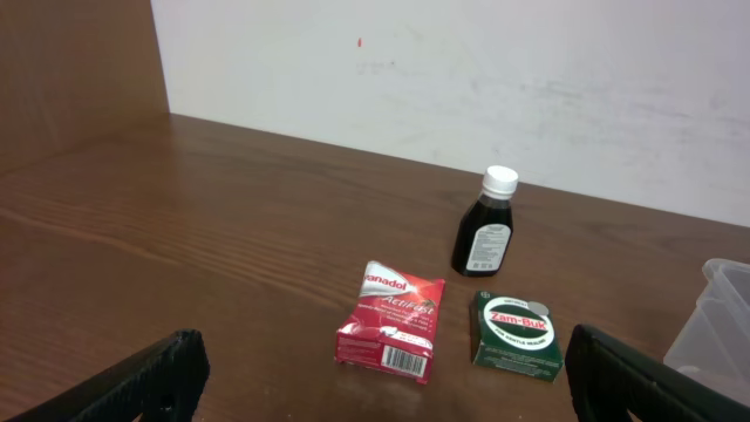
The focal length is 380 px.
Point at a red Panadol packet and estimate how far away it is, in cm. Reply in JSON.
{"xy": [387, 332], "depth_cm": 26.8}
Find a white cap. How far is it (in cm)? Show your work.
Pixel: (500, 177)
Endpoints: (484, 178), (516, 186)
Size in the image = √((516 − 484)² + (186 − 178)²) = 33 px
Real size ≈ 2.8 cm
Depth = focal length × real size / size in the image = 380 × 2.8 / 33 = 32.2 cm
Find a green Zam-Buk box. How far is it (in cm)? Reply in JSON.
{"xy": [513, 340], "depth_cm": 28.7}
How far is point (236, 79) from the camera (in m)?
0.64
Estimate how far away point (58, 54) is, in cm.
50.2
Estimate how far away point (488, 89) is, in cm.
54.3
